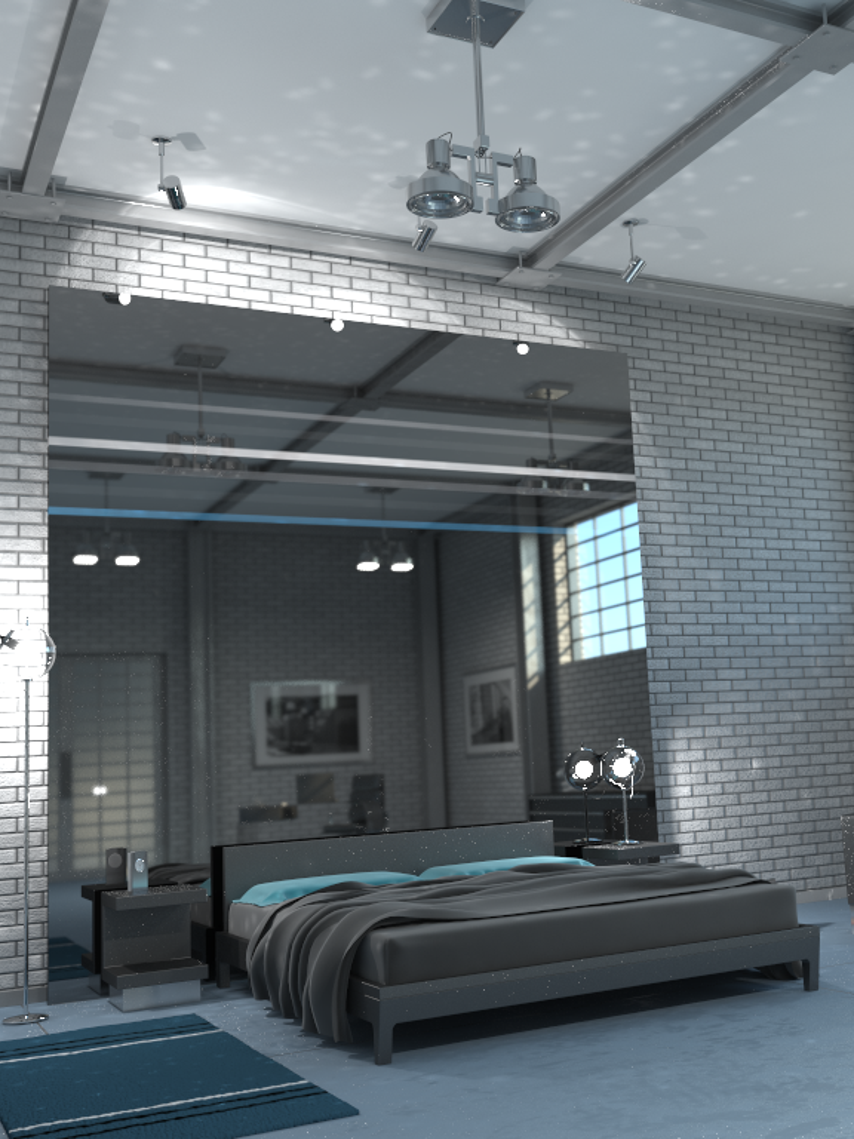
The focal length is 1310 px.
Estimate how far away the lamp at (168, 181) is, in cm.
624.0
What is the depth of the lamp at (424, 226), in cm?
687.3
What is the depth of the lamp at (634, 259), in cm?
750.1
